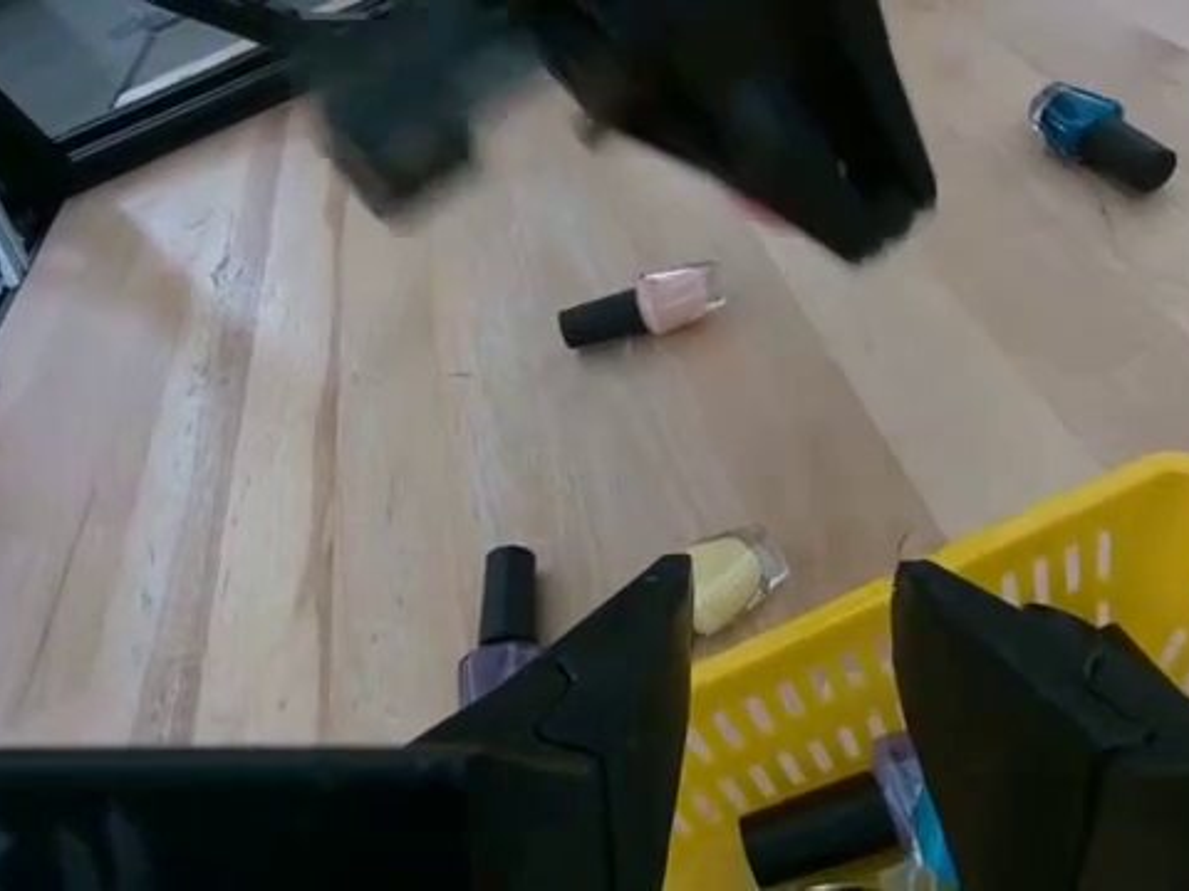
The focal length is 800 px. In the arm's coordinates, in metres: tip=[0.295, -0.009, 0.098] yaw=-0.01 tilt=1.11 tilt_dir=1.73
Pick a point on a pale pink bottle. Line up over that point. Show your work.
Pale pink bottle: pixel (645, 308)
Going straight down, the gripper lands at: (874, 762)
Gap right in the image ≈ -0.062 m
Gap up in the image ≈ 0.173 m
Image right, in the arm's axes = (cos(yaw), sin(yaw)) = (cos(-0.01), sin(-0.01)) = (1.000, -0.010)
Image up, in the arm's axes = (-sin(yaw), cos(yaw)) = (0.010, 1.000)
Move = gap right × image right + gap up × image up = -0.062 × (1.000, -0.010) + 0.173 × (0.010, 1.000) = (-0.060, 0.174) m
Goal = tip + move = (0.295, -0.009) + (-0.060, 0.174) = (0.235, 0.165) m
Distance to move = √((-0.060)² + 0.174²) = 0.184 m
Already lined up (within 0.02 m)? 0.184 ≥ 0.02, so no
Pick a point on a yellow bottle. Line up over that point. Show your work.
Yellow bottle: pixel (731, 575)
Going straight down, the gripper lands at: (874, 762)
Gap right in the image ≈ -0.033 m
Gap up in the image ≈ 0.058 m
Image right, in the arm's axes = (cos(yaw), sin(yaw)) = (cos(-0.01), sin(-0.01)) = (1.000, -0.010)
Image up, in the arm's axes = (-sin(yaw), cos(yaw)) = (0.010, 1.000)
Move = gap right × image right + gap up × image up = -0.033 × (1.000, -0.010) + 0.058 × (0.010, 1.000) = (-0.032, 0.058) m
Goal = tip + move = (0.295, -0.009) + (-0.032, 0.058) = (0.263, 0.049) m
Distance to move = √((-0.032)² + 0.058²) = 0.066 m
Already lined up (within 0.02 m)? 0.066 ≥ 0.02, so no
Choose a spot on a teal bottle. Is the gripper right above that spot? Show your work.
Teal bottle: pixel (1098, 137)
Going straight down, the gripper lands at: (874, 762)
Gap right in the image ≈ 0.107 m
Gap up in the image ≈ 0.212 m
Image right, in the arm's axes = (cos(yaw), sin(yaw)) = (cos(-0.01), sin(-0.01)) = (1.000, -0.010)
Image up, in the arm's axes = (-sin(yaw), cos(yaw)) = (0.010, 1.000)
Move = gap right × image right + gap up × image up = 0.107 × (1.000, -0.010) + 0.212 × (0.010, 1.000) = (0.109, 0.211) m
Goal = tip + move = (0.295, -0.009) + (0.109, 0.211) = (0.404, 0.202) m
Distance to move = √(0.109² + 0.211²) = 0.237 m
Lined up (within 0.02 m)? 0.237 ≥ 0.02, so no
